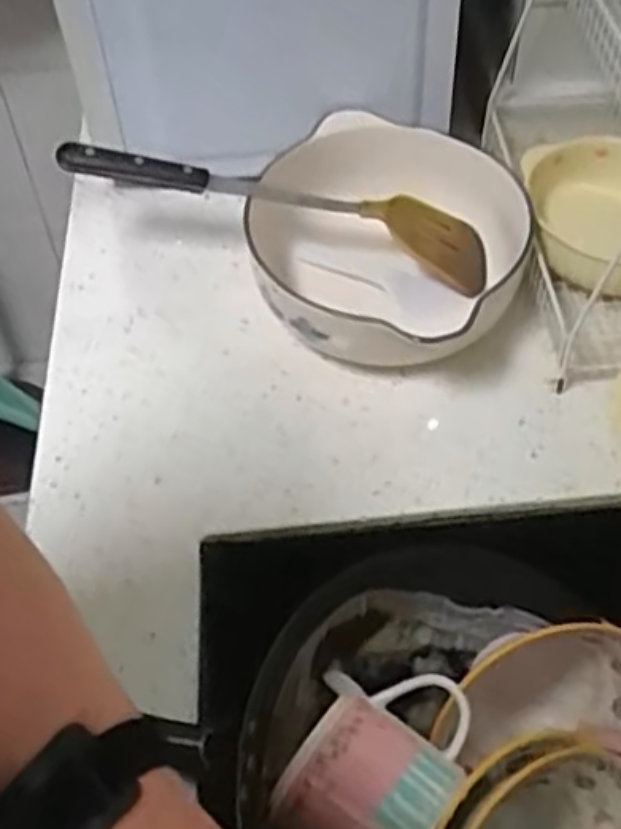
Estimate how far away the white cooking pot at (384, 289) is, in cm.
75.4
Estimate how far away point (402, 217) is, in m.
0.72
